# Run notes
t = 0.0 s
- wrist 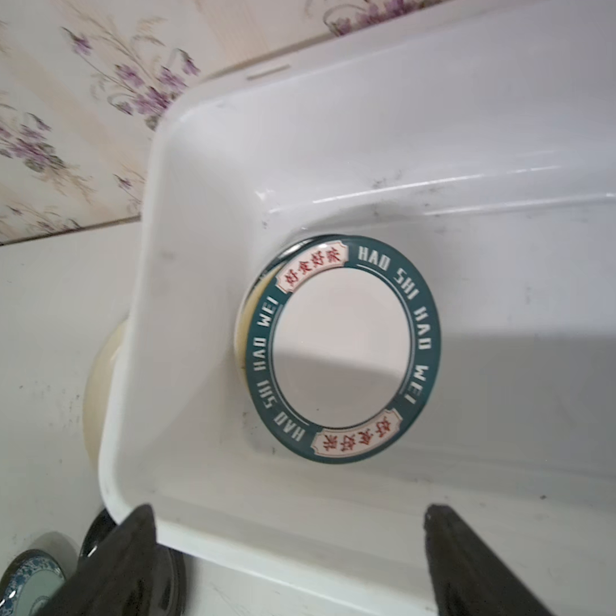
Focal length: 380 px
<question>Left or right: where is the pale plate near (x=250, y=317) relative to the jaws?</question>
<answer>left</answer>
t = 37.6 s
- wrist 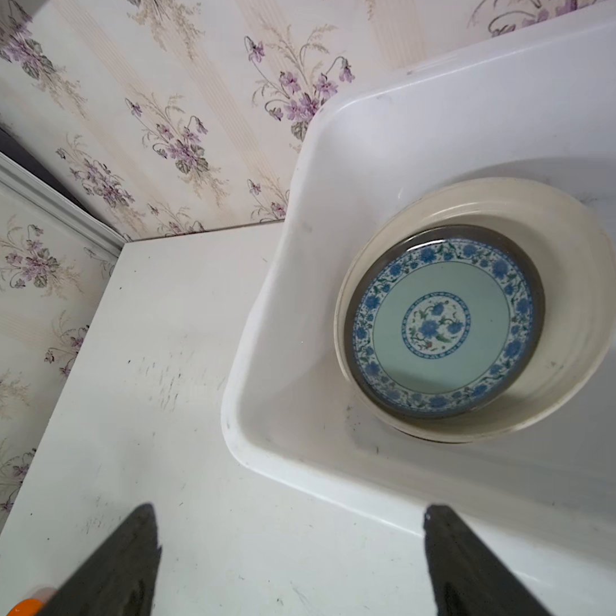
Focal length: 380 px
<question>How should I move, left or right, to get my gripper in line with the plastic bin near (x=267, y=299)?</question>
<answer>left</answer>
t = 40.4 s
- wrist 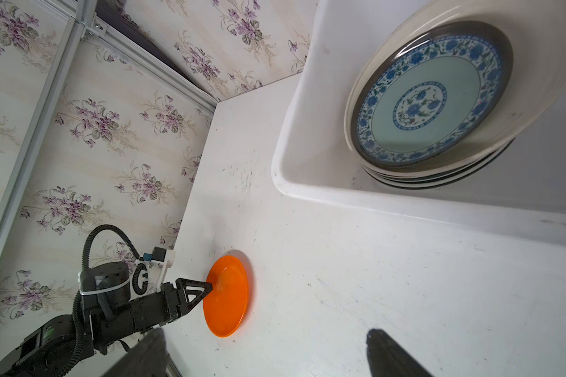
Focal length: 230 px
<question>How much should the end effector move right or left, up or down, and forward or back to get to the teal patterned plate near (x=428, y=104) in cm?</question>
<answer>right by 18.3 cm, then up by 6.6 cm, then forward by 21.2 cm</answer>
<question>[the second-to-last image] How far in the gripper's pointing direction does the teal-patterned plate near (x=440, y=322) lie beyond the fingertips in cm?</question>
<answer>20.2 cm</answer>
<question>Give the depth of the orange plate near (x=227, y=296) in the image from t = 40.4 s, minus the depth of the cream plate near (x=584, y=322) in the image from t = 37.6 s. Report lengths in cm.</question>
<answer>26.0 cm</answer>
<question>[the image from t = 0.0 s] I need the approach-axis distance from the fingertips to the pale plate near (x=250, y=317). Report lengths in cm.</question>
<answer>26.9 cm</answer>
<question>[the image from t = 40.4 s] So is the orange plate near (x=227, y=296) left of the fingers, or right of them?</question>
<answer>left</answer>
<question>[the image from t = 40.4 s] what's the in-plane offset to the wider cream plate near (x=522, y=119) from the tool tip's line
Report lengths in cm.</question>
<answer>right by 21.4 cm, then up by 6.2 cm</answer>
